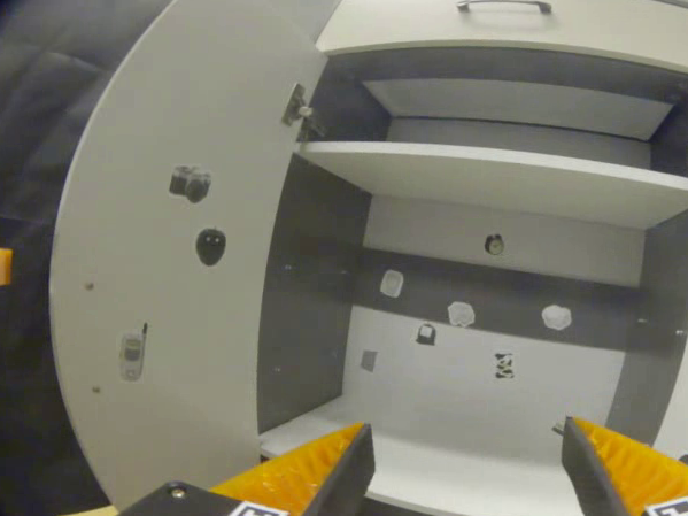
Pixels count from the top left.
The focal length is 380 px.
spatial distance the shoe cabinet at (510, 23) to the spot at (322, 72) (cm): 22.6
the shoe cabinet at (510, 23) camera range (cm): 29.0
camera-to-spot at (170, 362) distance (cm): 29.6
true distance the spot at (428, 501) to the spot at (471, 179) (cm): 42.5
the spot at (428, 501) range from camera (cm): 32.8
